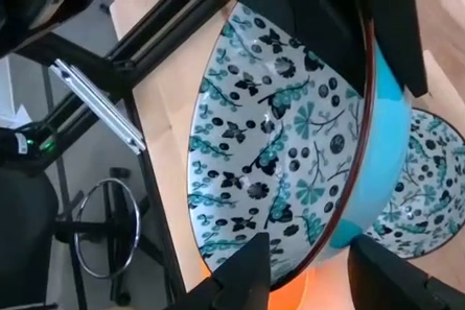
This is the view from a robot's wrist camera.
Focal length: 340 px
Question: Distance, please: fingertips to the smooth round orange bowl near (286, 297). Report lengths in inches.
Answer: 9.7 inches

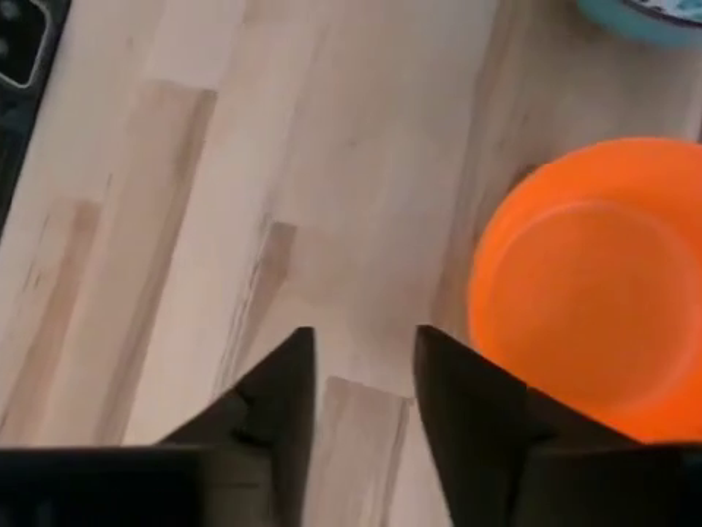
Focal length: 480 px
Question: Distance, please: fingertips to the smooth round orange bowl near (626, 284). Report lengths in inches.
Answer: 6.1 inches

